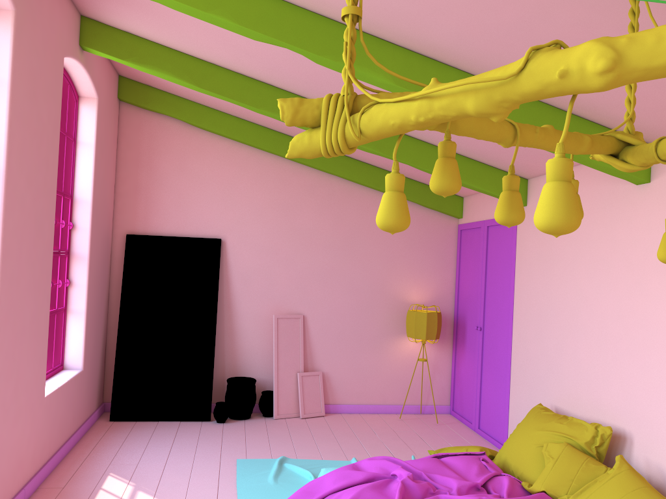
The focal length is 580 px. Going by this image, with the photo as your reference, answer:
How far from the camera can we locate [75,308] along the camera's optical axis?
6061mm

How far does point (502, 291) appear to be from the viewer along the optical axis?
6.51m

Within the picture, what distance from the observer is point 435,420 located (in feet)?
24.5

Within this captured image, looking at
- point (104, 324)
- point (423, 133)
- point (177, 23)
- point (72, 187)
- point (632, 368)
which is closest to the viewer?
point (632, 368)

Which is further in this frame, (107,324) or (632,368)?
(107,324)

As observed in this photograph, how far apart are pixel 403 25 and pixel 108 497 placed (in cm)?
416

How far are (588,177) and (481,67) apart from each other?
1748 millimetres

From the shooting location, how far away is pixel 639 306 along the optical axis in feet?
14.0

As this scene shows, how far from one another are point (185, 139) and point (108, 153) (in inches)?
38.5

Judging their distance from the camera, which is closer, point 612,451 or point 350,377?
point 612,451

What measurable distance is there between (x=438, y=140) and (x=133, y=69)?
3.59 m

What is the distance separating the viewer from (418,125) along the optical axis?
1566 millimetres

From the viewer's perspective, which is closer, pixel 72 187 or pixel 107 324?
pixel 72 187

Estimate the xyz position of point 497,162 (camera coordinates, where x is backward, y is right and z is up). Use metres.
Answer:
(-5.77, 1.65, 0.94)

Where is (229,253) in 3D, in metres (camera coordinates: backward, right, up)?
(-7.36, -1.31, 0.04)

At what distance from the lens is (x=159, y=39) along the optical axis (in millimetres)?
5321

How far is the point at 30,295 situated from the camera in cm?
439

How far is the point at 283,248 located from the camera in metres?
7.47

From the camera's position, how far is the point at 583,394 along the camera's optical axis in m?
4.90

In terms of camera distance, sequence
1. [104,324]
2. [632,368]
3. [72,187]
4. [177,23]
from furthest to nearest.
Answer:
[104,324]
[72,187]
[177,23]
[632,368]

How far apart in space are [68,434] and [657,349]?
5226 millimetres

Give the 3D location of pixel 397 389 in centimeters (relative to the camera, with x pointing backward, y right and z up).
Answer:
(-770, 86, -178)

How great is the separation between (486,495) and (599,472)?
2.84 ft
